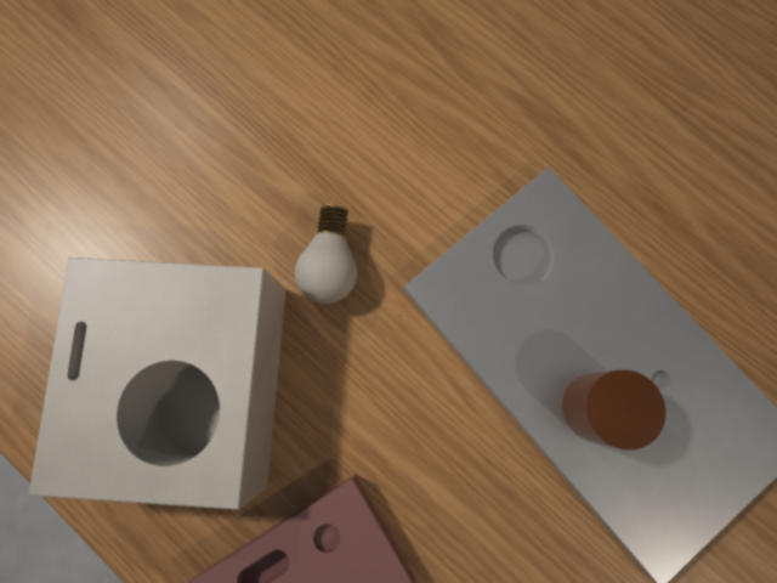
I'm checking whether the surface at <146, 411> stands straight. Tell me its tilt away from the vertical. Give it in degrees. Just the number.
0

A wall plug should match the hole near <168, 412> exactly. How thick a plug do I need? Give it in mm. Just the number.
40

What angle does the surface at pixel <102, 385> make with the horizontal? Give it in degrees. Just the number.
0

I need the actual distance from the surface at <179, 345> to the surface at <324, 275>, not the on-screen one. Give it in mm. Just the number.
66

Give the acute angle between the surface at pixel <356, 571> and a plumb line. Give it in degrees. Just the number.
90

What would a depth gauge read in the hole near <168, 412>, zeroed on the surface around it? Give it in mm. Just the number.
38

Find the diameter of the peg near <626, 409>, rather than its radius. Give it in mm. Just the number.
31

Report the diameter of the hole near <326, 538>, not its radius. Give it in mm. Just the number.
12

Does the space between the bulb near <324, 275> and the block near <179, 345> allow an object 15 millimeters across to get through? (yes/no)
no

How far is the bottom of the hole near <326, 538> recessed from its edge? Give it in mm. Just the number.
4

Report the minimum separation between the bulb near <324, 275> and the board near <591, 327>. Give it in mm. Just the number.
22

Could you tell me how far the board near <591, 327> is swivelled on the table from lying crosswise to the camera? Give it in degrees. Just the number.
50

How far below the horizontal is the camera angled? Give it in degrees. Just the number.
80

